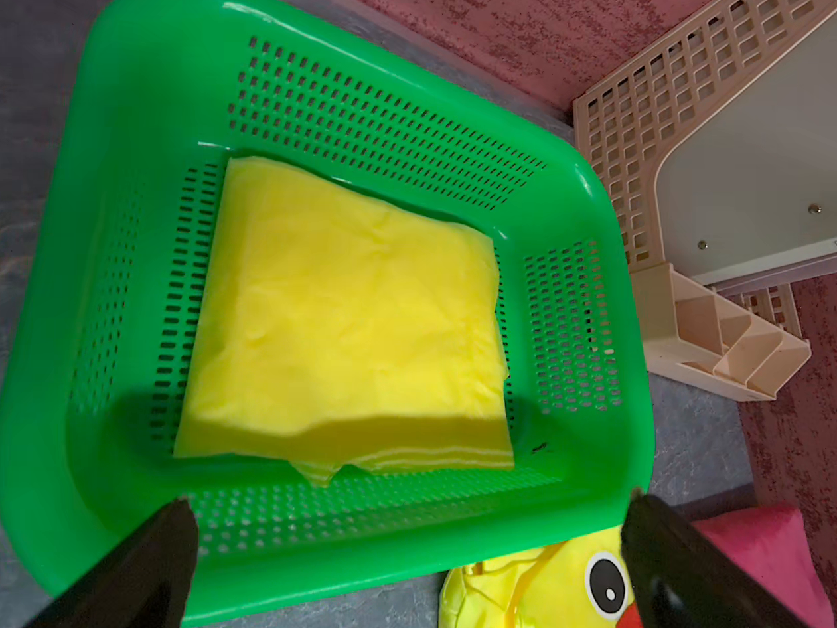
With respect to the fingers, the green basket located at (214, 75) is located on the left.
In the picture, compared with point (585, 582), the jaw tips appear higher.
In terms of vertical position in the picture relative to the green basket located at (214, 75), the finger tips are further down.
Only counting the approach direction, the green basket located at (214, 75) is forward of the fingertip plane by 0.216 m.
